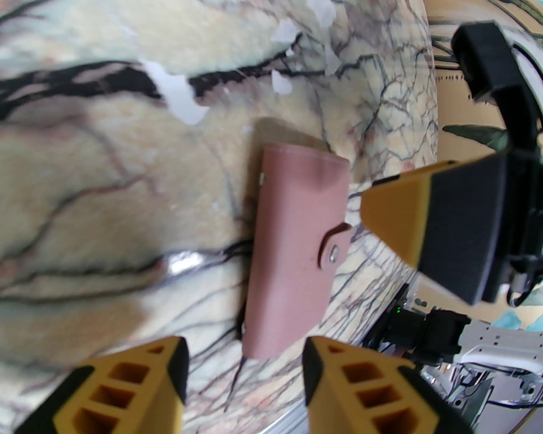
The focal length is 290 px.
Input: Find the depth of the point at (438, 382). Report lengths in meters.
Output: That's 0.871 m.
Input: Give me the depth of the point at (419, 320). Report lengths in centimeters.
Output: 35.0 cm.
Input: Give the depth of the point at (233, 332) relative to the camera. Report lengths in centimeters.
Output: I'd estimate 13.6 cm.
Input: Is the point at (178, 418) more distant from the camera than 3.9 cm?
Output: yep
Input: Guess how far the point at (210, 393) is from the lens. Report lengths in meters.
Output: That's 0.134 m.
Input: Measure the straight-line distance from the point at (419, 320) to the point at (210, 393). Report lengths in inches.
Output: 14.6 in
